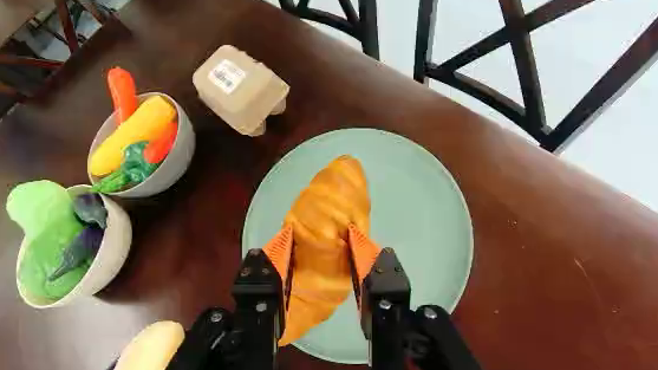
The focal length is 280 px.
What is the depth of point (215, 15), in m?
0.575
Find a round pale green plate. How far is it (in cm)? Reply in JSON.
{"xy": [430, 202], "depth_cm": 30.5}
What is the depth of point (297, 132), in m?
0.404
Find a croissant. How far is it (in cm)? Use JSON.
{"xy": [331, 214], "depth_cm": 18.9}
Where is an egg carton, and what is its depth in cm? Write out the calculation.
Pixel: (242, 90)
Endpoints: (218, 116), (262, 64)
Span in pixels = √((262 − 218)² + (116 − 64)²) = 68 px
True span ≈ 9.6 cm
Depth = focal length × true span / span in pixels = 280 × 9.6 / 68 = 39.5 cm
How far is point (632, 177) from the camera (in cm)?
86.6
